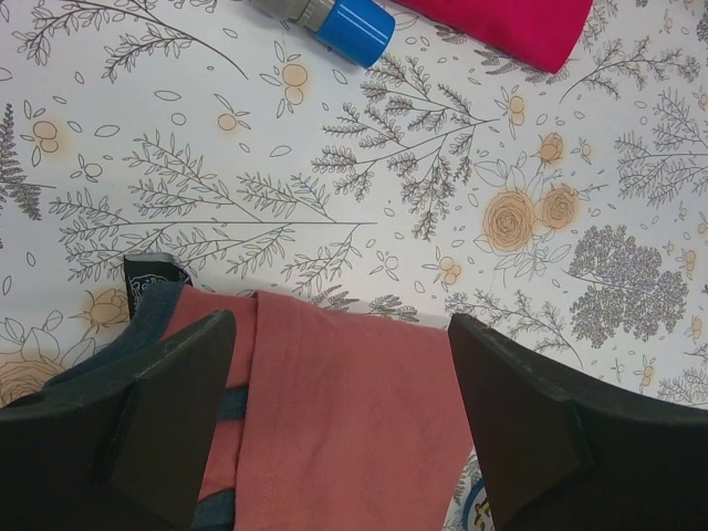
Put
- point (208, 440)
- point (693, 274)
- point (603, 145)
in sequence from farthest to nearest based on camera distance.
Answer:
1. point (693, 274)
2. point (603, 145)
3. point (208, 440)

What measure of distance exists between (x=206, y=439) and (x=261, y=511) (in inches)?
4.96

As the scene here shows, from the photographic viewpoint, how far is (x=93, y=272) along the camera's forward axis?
0.203 meters

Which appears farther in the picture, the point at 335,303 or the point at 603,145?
the point at 603,145

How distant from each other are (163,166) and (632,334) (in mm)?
344

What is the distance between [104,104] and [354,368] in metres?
0.174

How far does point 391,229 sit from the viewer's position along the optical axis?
25.0cm

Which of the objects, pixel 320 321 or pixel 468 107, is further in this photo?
pixel 468 107

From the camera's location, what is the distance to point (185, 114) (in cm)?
20.6

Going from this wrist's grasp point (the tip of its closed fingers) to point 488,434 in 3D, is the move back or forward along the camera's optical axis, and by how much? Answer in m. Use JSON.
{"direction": "back", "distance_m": 0.037}

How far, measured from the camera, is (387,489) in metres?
0.250

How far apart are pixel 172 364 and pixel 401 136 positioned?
0.618 feet

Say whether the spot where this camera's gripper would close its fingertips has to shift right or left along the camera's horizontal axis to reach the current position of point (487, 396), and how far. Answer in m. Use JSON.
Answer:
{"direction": "right", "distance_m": 0.039}

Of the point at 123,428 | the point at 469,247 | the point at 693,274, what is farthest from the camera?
the point at 693,274

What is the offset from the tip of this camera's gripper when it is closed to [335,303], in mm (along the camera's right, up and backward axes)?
(-4, -1, -96)

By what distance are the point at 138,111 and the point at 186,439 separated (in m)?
0.159

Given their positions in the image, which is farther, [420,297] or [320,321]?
[420,297]

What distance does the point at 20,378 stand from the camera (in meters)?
0.199

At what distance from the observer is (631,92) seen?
0.294 m

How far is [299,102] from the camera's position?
0.223 m

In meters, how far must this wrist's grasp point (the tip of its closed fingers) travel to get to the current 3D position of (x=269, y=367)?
0.077

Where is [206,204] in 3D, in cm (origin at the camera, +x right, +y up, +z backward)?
(-6.9, 3.2, -21.5)

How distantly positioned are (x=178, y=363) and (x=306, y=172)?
14.8 cm

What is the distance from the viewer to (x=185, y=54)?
0.202 meters

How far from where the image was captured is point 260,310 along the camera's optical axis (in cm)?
20.8

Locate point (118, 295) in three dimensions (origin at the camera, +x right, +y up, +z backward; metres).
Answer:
(-0.109, -0.013, -0.208)

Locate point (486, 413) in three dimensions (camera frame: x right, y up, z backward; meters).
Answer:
(0.037, -0.038, -0.114)
